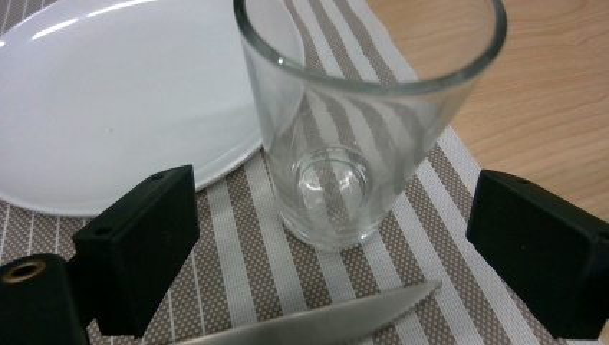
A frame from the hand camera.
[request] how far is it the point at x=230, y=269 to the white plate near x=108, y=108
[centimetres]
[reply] 13.1
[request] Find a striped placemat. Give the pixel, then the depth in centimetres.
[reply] x=243, y=265, 15.0 cm
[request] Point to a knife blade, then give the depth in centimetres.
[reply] x=338, y=319, 13.3 cm
